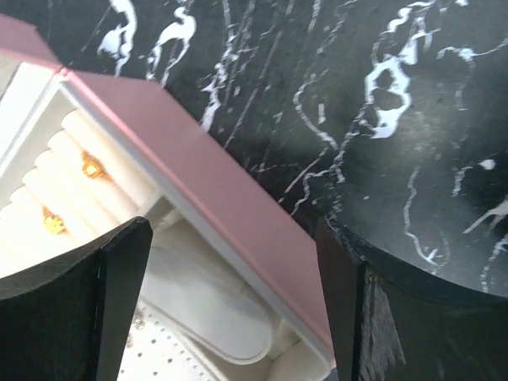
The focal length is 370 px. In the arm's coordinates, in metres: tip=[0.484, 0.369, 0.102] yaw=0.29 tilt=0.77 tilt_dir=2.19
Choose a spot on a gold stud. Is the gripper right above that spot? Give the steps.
Gold stud: at (53, 224)
Where the gripper would land: (237, 219)
Gap right in the image ≈ -0.098 m
Gap up in the image ≈ -0.009 m
Image right, in the arm's axes = (cos(yaw), sin(yaw)) = (cos(0.29), sin(0.29)) = (0.958, 0.286)
Image up, in the arm's axes = (-sin(yaw), cos(yaw)) = (-0.286, 0.958)
Move = gap right * image right + gap up * image up = -0.098 * (0.958, 0.286) + (-0.009) * (-0.286, 0.958) = (-0.091, -0.037) m
New position = tip + move = (0.484, 0.369) + (-0.091, -0.037) = (0.393, 0.332) m
Distance to move = sqrt((-0.091)^2 + (-0.037)^2) = 0.098 m
Lined up (within 0.02 m)? 0.098 >= 0.02, so no
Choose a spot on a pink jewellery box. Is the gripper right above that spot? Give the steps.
Pink jewellery box: at (44, 150)
Where the gripper would land: (237, 219)
Gap right in the image ≈ -0.101 m
Gap up in the image ≈ 0.028 m
Image right, in the arm's axes = (cos(yaw), sin(yaw)) = (cos(0.29), sin(0.29)) = (0.958, 0.286)
Image up, in the arm's axes = (-sin(yaw), cos(yaw)) = (-0.286, 0.958)
Move = gap right * image right + gap up * image up = -0.101 * (0.958, 0.286) + 0.028 * (-0.286, 0.958) = (-0.105, -0.002) m
New position = tip + move = (0.484, 0.369) + (-0.105, -0.002) = (0.379, 0.367) m
Distance to move = sqrt((-0.105)^2 + (-0.002)^2) = 0.105 m
Lined up (within 0.02 m)? 0.105 >= 0.02, so no
